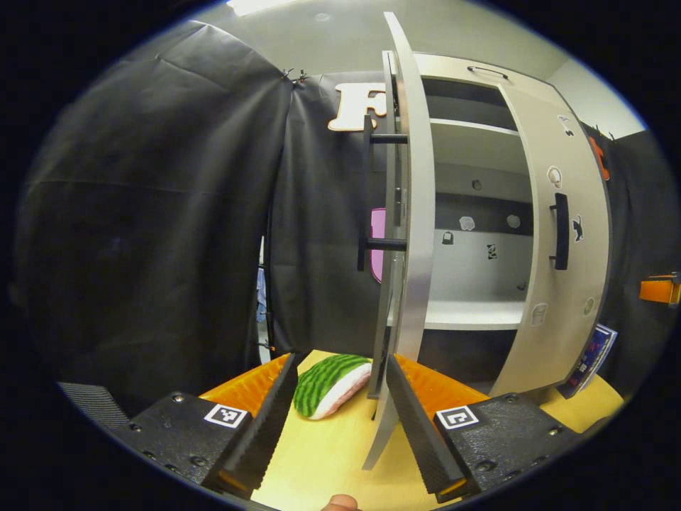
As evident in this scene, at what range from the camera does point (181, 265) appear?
46.7 centimetres

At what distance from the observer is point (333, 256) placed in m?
0.791

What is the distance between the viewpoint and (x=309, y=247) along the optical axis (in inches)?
31.57

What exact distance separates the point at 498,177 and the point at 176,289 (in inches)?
37.83

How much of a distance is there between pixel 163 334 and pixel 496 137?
945 millimetres

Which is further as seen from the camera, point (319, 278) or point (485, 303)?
point (319, 278)

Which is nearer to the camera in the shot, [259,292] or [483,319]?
[483,319]

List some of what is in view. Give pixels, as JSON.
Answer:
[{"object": "table", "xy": [318, 454]}]

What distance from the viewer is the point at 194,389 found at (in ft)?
1.483

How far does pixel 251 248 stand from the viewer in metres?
0.703

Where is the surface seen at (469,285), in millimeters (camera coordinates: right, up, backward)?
(373, -97, -573)

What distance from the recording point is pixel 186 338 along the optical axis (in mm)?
465

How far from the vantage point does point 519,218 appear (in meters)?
0.513

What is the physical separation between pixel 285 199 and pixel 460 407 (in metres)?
0.797

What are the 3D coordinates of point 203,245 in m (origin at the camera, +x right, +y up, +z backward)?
(-0.363, 0.031, -0.525)

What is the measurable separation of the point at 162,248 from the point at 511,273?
0.938 m

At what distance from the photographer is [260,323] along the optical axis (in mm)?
828

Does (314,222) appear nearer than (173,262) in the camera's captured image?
No
